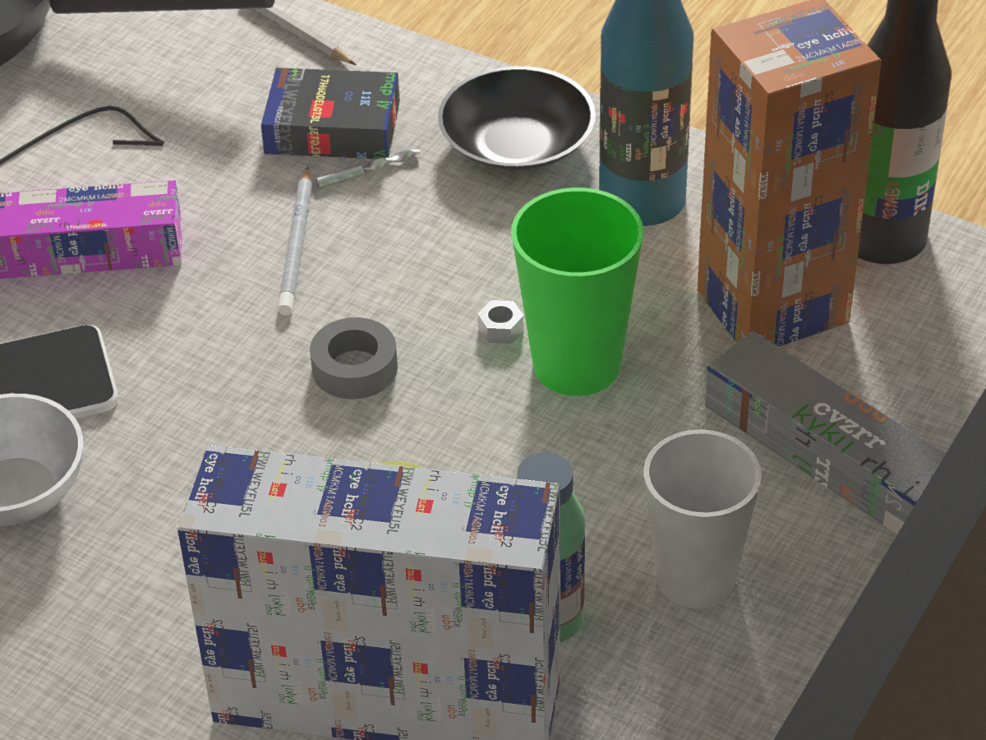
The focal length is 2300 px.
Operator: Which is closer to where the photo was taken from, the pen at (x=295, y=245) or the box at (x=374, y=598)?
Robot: the box
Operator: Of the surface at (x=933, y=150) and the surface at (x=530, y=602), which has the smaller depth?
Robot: the surface at (x=530, y=602)
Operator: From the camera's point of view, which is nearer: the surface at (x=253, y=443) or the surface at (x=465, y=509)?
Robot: the surface at (x=465, y=509)
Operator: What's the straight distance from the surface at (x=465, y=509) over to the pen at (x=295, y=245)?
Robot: about 0.42 m
